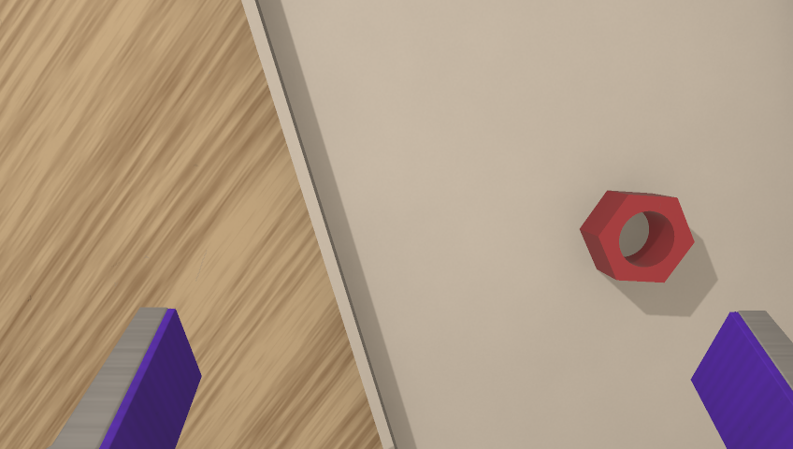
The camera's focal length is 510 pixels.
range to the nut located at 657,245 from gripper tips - 8.9 centimeters
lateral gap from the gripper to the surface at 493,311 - 2.0 centimeters to the right
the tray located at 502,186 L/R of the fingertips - Right
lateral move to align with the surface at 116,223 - 9.7 centimeters to the left
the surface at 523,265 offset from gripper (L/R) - 2.9 centimeters to the right
